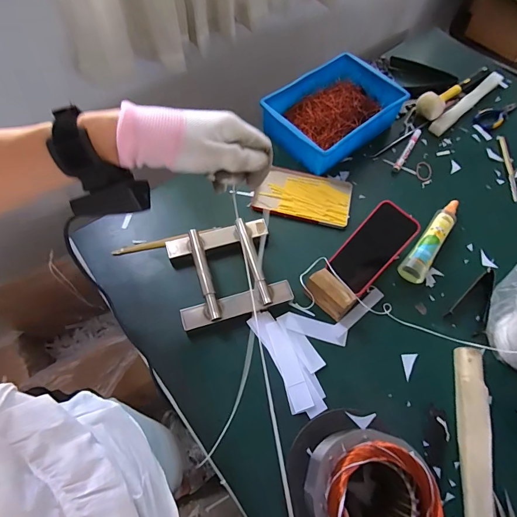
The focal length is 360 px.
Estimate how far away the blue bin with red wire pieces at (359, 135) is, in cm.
82.0
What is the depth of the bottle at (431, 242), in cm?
70.3
